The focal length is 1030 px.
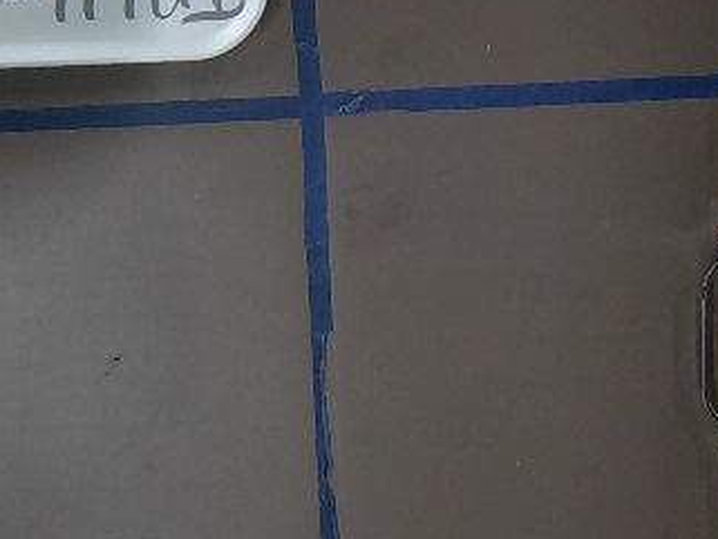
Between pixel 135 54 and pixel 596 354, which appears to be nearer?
pixel 135 54

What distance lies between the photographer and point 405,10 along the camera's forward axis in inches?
17.18

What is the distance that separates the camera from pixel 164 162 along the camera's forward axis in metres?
0.455

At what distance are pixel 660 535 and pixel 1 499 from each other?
0.306 m

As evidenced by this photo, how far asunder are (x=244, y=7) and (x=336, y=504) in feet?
0.755

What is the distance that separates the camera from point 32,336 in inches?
18.71

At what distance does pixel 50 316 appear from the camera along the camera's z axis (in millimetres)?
473

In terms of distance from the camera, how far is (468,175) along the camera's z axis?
453mm

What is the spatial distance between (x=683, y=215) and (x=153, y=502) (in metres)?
0.275

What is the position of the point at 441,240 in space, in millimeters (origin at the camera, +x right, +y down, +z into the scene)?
(37, -13, 460)

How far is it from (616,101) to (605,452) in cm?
16.2

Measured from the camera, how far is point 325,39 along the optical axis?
441 mm

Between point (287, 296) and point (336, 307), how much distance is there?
0.074ft

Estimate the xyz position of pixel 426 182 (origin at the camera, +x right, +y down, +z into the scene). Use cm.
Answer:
(3.0, -3.8, 45.4)

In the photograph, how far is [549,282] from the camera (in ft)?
1.520

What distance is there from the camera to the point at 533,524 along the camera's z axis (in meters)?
0.491

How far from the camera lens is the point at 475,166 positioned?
45.2 centimetres

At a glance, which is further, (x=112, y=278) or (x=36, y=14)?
(x=112, y=278)

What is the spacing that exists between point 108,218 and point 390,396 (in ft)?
0.491

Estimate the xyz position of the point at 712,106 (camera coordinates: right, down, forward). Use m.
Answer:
(0.154, -0.071, 0.442)

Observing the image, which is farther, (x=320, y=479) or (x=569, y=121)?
(x=320, y=479)
